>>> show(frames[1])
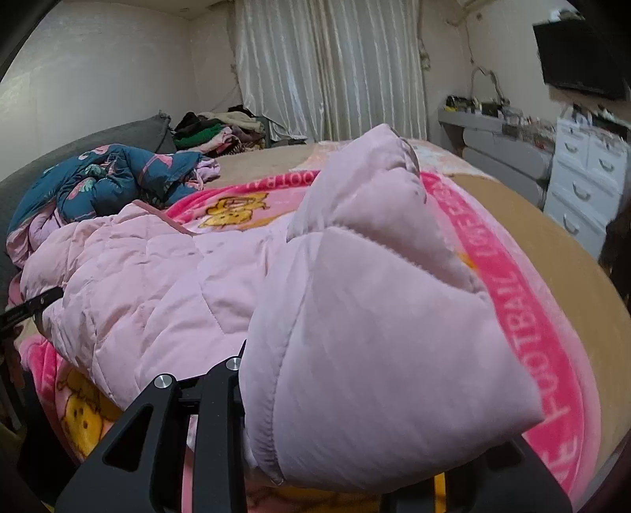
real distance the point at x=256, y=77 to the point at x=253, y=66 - 0.15 metres
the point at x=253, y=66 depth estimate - 2.09 metres
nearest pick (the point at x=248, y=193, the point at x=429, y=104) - The point at x=248, y=193
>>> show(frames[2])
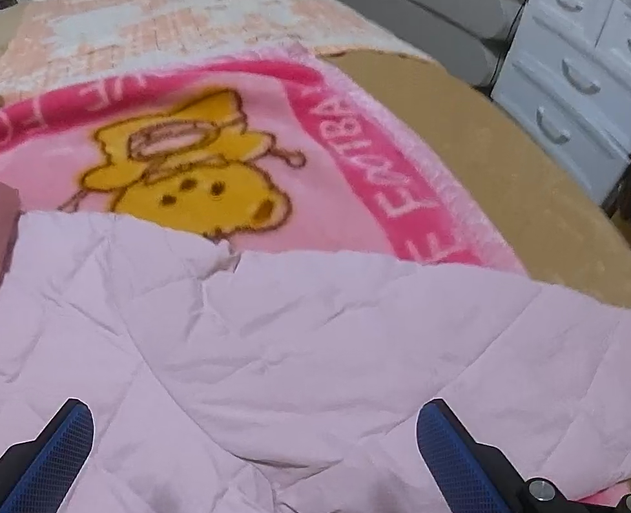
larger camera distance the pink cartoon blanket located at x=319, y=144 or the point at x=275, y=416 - The pink cartoon blanket located at x=319, y=144
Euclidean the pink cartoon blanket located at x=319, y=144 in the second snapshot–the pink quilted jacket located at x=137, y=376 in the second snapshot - 0.28 metres
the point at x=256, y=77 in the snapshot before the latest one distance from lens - 2.18 metres
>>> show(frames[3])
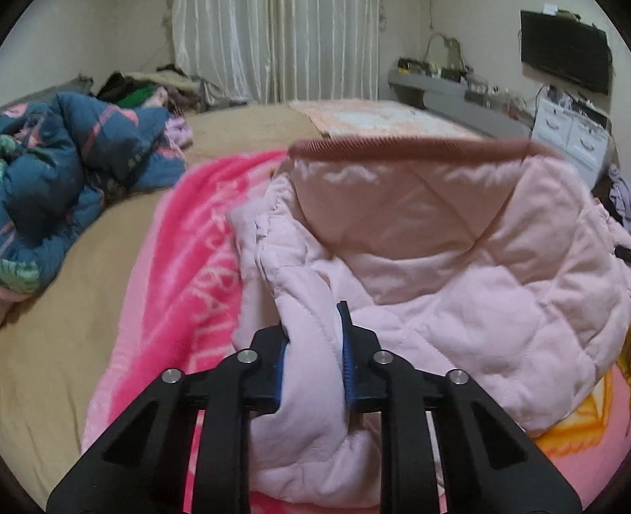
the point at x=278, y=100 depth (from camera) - 2.13 metres
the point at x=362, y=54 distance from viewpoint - 1.97 metres
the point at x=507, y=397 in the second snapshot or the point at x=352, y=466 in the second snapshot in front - The point at x=352, y=466 in the second snapshot
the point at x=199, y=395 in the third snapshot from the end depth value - 0.07 metres
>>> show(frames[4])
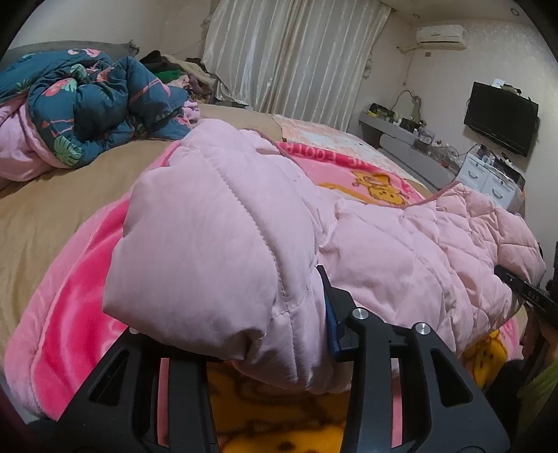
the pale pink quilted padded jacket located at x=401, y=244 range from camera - 0.14 metres
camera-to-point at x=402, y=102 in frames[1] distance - 2.20 metres
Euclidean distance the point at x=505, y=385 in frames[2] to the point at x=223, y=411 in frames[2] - 0.17 metres
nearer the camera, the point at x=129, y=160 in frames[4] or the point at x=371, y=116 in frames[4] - The point at x=129, y=160 in frames[4]
